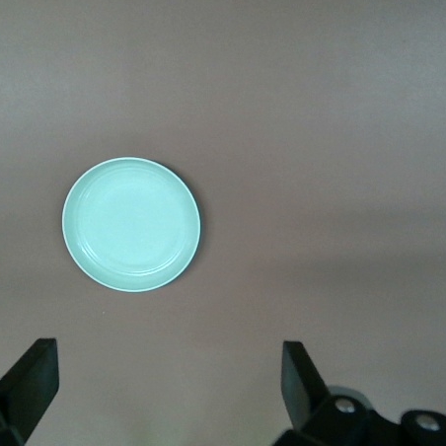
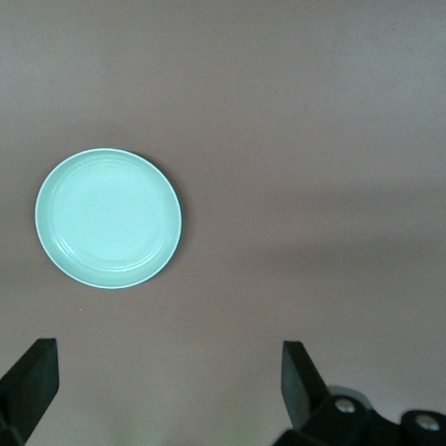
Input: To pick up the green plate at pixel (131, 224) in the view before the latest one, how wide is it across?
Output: roughly 199 mm
